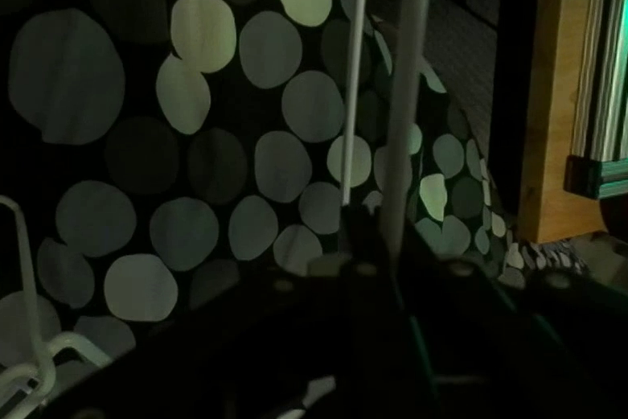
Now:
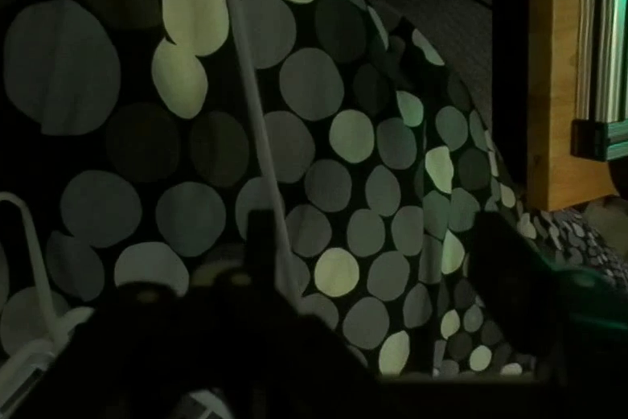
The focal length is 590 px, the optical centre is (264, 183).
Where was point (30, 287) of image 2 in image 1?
[18, 293]
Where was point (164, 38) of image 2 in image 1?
[171, 53]
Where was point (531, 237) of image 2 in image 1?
[517, 267]
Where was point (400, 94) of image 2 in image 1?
[400, 121]
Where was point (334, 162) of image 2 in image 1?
[329, 184]
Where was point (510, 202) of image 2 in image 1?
[500, 231]
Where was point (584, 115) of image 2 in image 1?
[579, 152]
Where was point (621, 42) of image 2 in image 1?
[622, 83]
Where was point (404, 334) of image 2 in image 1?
hidden
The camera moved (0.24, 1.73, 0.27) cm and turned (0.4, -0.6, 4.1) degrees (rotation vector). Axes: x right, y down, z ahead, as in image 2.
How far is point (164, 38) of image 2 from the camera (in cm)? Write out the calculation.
Match in image 1: (171, 53)
Lens distortion: small
With the camera's turn undone = (171, 53) rotated by (-0.4, 0.6, -4.1) degrees = (169, 64)
Parallax in y = 64 - 38 = 26 px
Pixels from centre = 64 - 183 = -119 px
Depth = (focal length * move down - pixels from centre * move ahead) / parallax = (590 * 1.73 - (-119) * 0.27) / 26 = (1020.7 - (-32.13)) / 26 = 1052.83 / 26 = 40.5 cm
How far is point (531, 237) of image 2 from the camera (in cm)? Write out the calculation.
Match in image 1: (517, 267)
Lens distortion: small
With the camera's turn undone = (517, 267) rotated by (-0.4, 0.6, -4.1) degrees = (530, 253)
Parallax in y = 253 - 237 = 16 px
Pixels from centre = 253 - 183 = 70 px
Depth = (focal length * move down - pixels from centre * move ahead) / parallax = (590 * 1.73 - 70 * 0.27) / 16 = (1020.7 - 18.9) / 16 = 1001.8 / 16 = 62.6 cm
